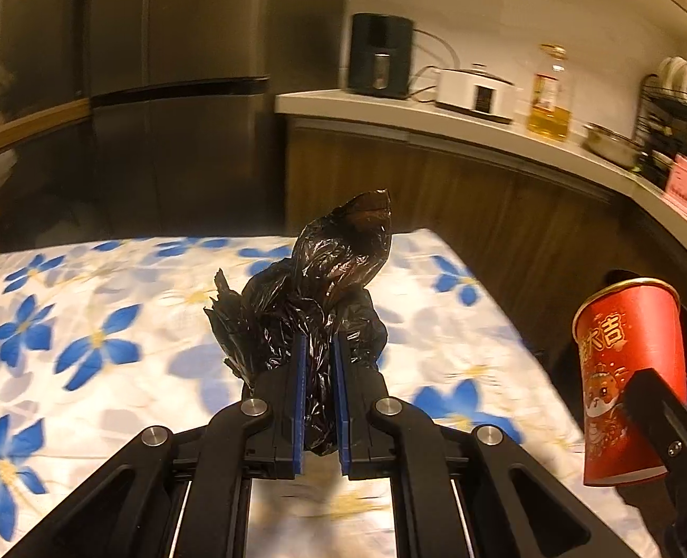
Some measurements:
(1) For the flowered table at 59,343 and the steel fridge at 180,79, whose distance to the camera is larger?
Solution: steel fridge
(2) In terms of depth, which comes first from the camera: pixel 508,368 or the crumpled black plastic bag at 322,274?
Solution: crumpled black plastic bag at 322,274
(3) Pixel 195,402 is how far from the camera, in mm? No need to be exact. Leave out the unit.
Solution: 210
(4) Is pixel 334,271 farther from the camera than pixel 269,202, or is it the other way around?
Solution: pixel 269,202
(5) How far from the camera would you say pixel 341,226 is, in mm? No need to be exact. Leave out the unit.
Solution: 148
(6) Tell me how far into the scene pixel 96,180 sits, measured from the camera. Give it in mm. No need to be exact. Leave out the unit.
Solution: 931
